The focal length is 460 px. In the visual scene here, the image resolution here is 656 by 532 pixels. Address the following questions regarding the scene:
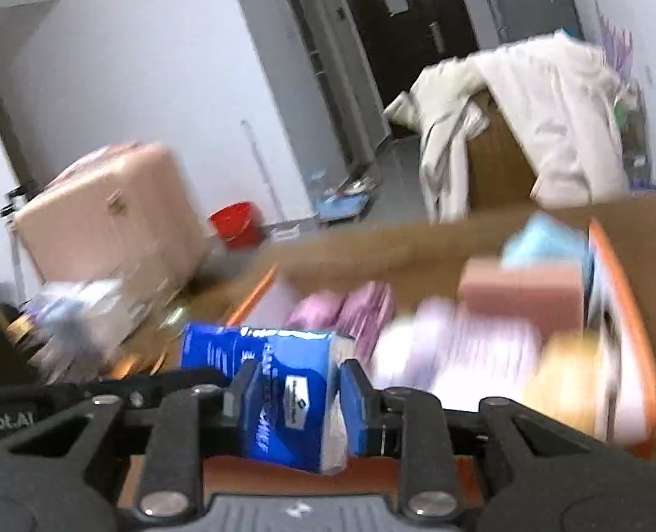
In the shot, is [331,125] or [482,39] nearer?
[331,125]

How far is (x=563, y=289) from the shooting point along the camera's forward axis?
0.985ft

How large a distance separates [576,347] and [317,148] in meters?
3.10

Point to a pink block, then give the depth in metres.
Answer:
[521,290], 0.319 metres

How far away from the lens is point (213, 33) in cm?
255.5

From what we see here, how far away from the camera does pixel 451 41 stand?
401.2 centimetres

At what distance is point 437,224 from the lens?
2.088 feet

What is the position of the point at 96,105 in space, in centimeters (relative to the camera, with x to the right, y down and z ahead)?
(-178.2, -125.7, 306.4)

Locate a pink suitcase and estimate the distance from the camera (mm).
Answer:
[110, 213], 613 mm

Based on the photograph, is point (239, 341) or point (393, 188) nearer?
point (239, 341)

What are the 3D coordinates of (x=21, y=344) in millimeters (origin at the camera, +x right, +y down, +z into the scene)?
(-375, 98, 463)

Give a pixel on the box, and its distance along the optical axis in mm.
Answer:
[634,317], 237 mm

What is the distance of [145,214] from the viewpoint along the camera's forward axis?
0.61 m

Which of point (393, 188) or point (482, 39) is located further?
point (482, 39)

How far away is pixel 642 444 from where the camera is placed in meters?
0.18

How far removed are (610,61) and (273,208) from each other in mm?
2287

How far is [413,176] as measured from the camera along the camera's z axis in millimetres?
3449

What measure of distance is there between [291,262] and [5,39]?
4.23 m

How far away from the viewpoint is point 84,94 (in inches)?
120.26

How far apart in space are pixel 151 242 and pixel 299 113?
2.59 metres
